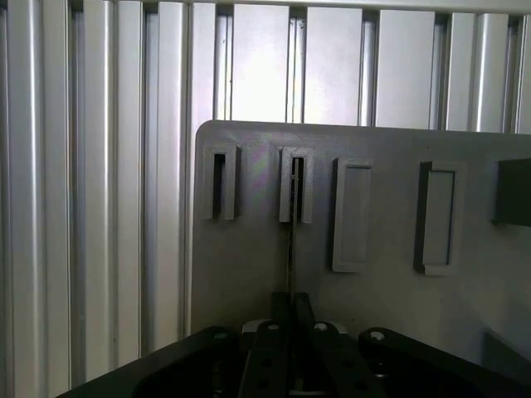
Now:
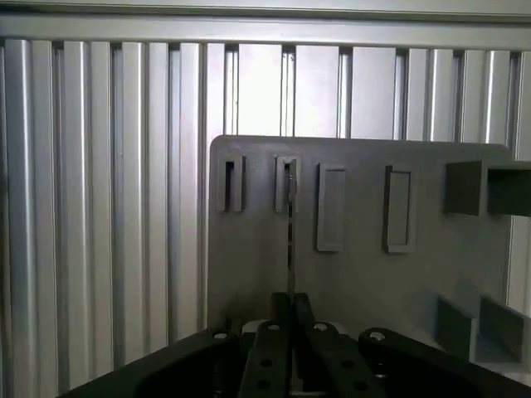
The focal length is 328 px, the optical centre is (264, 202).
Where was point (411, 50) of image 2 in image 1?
[455, 14]
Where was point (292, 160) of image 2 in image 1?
[302, 154]
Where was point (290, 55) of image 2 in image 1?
[299, 21]
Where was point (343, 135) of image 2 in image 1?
[365, 123]
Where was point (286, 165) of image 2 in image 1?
[294, 160]
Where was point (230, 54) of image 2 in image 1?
[223, 19]
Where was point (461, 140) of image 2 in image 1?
[516, 131]
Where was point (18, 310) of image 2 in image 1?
out of view
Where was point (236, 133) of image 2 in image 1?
[230, 118]
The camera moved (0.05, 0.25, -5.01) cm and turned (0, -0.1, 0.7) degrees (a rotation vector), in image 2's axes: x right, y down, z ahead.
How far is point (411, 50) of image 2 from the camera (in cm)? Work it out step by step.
In image 1: (455, 14)
Lens distortion: small
Without the rotation = (455, 14) rotated by (0, 0.1, -0.7) degrees = (453, 11)
Disparity in x = 453 − 411 = 42 px
Pixels from centre = 453 − 264 = 189 px
Depth = (focal length × move right − pixels from centre × move ahead) / disparity = (328 × 0.05 − 189 × (-5.01)) / 42 = (16.4 − (-946.89)) / 42 = 963.29 / 42 = 22.9 cm
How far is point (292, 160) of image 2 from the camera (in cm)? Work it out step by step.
In image 1: (302, 154)
Lens distortion: small
Without the rotation = (302, 154) rotated by (0, 0.1, -0.7) degrees = (302, 154)
Disparity in x = 302 − 292 = 10 px
Pixels from centre = 302 − 264 = 38 px
Depth = (focal length × move right − pixels from centre × move ahead) / disparity = (328 × 0.05 − 38 × (-5.01)) / 10 = (16.4 − (-190.38)) / 10 = 206.78 / 10 = 20.7 cm
